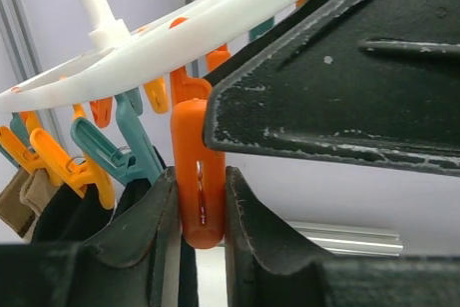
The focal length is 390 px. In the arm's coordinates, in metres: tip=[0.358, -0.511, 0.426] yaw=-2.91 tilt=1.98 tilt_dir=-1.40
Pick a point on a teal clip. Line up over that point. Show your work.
Teal clip: pixel (136, 164)
Going straight down, the gripper lands at: (202, 177)
Gap right in the picture ≈ -0.040 m
Gap up in the picture ≈ 0.054 m
Picture right, in the arm's axes = (cos(yaw), sin(yaw)) = (cos(-2.91), sin(-2.91)) = (-0.973, -0.230)
Picture up, in the arm's axes = (-sin(yaw), cos(yaw)) = (0.230, -0.973)
Move = gap right × picture right + gap up × picture up = -0.040 × (-0.973, -0.230) + 0.054 × (0.230, -0.973) = (0.051, -0.043) m
Target = tip + move = (0.358, -0.511) + (0.051, -0.043) = (0.409, -0.554) m
Length of the move = √(0.051² + (-0.043)²) = 0.067 m
Already lined up (within 0.02 m)? 0.067 ≥ 0.02, so no
